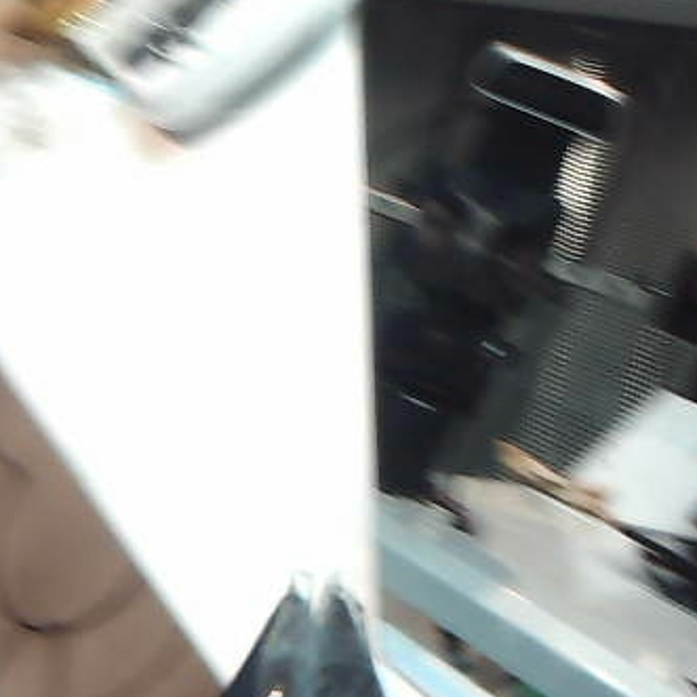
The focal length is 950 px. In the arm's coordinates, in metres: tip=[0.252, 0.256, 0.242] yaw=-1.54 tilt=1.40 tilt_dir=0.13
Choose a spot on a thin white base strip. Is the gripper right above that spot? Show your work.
Thin white base strip: pixel (554, 636)
Where the gripper would land: below the image
Error right in the image ~ -0.051 m
Error up in the image ~ 0.095 m
Image right, in the arm's axes = (cos(yaw), sin(yaw)) = (cos(-1.54), sin(-1.54)) = (0.031, -1.000)
Image up, in the arm's axes = (-sin(yaw), cos(yaw)) = (1.000, 0.031)
Move = error right * image right + error up * image up = -0.051 * (0.031, -1.000) + 0.095 * (1.000, 0.031) = (0.093, 0.054) m
Target = tip + move = (0.252, 0.256) + (0.093, 0.054) = (0.345, 0.310) m
Distance to move = sqrt(0.093**2 + 0.054**2) = 0.108 m
Lined up (within 0.02 m)? 0.108 >= 0.02, so no
